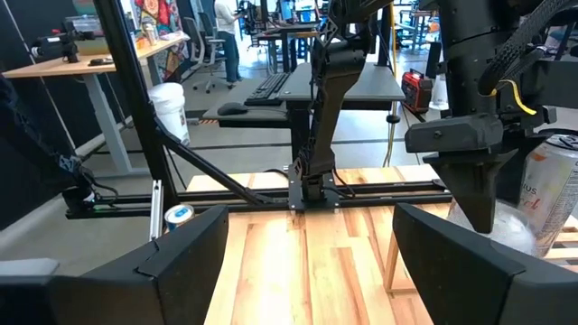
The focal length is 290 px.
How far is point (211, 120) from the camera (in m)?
1.206
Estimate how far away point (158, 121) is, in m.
0.634
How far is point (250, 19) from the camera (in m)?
4.405
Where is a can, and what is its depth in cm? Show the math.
Location: (179, 213)
Edge pixels: (166, 222), (191, 206)
Size in the image = √((191 − 166)² + (222 − 206)²) = 30 px
Actual size ≈ 5.3 cm
Depth = focal length × actual size ÷ size in the image = 290 × 5.3 ÷ 30 = 51.2 cm
